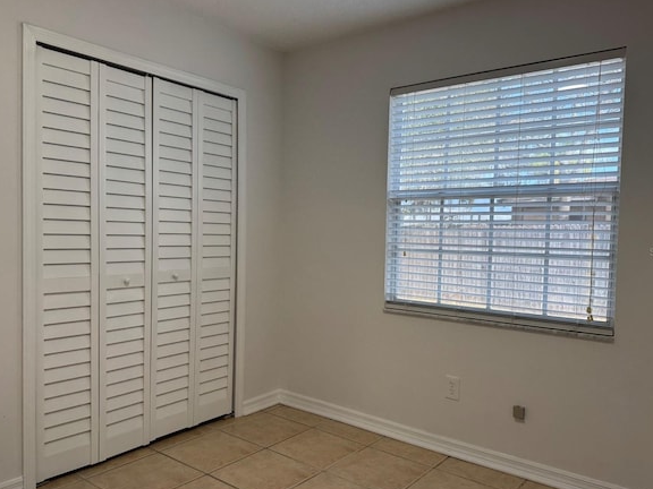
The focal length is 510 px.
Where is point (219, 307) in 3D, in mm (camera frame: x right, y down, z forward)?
(-661, 388, 3144)

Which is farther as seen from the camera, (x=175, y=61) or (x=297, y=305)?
(x=297, y=305)

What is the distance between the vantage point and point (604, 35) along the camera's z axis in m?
2.29

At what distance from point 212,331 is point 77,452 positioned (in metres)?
0.96

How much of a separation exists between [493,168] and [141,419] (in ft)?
7.51

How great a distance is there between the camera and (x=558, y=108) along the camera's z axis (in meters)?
2.41

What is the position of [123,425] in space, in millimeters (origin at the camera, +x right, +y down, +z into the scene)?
(-1060, 942, 2649)

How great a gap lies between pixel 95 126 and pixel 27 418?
1364 mm

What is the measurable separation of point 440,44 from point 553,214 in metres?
1.11

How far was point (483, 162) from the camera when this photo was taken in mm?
2635

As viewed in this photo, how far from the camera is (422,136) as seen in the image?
9.38 ft

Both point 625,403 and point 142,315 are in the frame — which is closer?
point 625,403

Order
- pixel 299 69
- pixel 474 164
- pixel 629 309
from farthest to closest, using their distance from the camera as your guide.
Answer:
pixel 299 69 → pixel 474 164 → pixel 629 309

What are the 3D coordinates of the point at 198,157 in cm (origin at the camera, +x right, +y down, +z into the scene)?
(-74, -50, 295)

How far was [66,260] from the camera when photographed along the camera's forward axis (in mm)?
2371

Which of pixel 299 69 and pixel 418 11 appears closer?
pixel 418 11

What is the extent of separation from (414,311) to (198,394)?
1374 mm

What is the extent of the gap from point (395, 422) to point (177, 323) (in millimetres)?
1393

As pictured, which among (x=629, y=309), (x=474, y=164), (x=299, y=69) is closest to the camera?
(x=629, y=309)

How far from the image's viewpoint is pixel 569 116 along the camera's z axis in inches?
93.5

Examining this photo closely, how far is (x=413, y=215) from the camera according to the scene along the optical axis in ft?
9.53

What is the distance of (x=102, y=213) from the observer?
2.49 meters

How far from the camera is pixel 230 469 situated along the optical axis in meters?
2.55
